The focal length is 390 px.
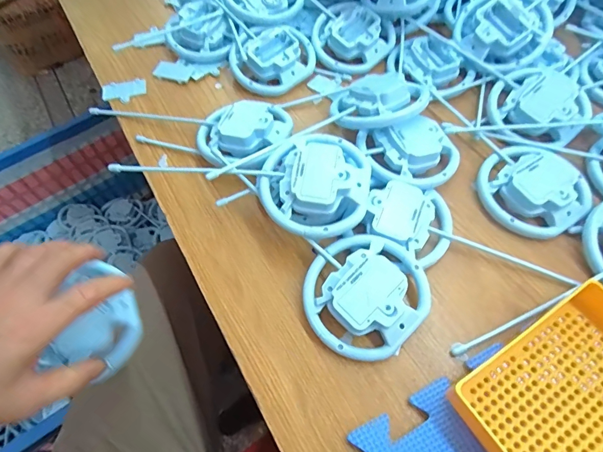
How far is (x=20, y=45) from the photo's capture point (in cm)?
166.0

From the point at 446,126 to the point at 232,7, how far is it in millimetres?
323

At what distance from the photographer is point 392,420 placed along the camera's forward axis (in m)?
0.296

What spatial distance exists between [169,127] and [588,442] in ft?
1.575

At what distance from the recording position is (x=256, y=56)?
471 millimetres

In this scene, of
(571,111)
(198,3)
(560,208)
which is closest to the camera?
(560,208)

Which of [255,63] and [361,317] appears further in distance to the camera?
[255,63]

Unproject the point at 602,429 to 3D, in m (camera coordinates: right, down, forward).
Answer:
(0.214, 0.145, 0.275)

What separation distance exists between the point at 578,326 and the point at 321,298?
0.208 meters

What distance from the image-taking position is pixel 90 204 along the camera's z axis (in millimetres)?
1091

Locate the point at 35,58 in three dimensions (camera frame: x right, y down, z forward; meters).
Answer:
(-1.177, -0.741, 1.719)

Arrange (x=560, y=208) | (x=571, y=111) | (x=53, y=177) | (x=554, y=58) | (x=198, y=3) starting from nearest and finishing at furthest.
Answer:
(x=560, y=208) < (x=571, y=111) < (x=554, y=58) < (x=198, y=3) < (x=53, y=177)

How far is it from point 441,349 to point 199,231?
24.7 centimetres

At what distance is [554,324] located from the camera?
1.029 feet

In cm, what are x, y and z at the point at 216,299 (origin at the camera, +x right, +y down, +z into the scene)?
(-7.6, 6.6, 34.6)

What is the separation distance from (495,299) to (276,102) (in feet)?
1.075

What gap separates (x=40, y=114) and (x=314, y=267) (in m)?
1.792

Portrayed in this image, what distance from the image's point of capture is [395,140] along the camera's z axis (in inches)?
15.19

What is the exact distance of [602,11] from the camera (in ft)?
1.663

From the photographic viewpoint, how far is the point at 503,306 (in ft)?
1.106

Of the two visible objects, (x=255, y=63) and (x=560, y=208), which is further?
(x=255, y=63)

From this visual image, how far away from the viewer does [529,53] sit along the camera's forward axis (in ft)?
1.505

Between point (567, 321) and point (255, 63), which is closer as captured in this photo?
point (567, 321)
